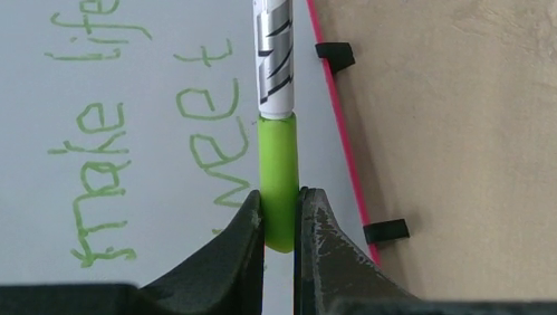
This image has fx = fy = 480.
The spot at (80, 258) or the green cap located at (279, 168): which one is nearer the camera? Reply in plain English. It looks like the green cap located at (279, 168) is nearer.
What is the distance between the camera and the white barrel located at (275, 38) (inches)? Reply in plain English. Depth: 4.7 inches.
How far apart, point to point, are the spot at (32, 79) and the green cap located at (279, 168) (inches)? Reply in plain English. Straight line: 9.7 inches.
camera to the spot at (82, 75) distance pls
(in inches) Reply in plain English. Looks like 12.9 inches.
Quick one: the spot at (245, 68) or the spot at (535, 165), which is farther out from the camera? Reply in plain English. Farther: the spot at (245, 68)
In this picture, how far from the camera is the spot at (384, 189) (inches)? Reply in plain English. 14.5 inches.
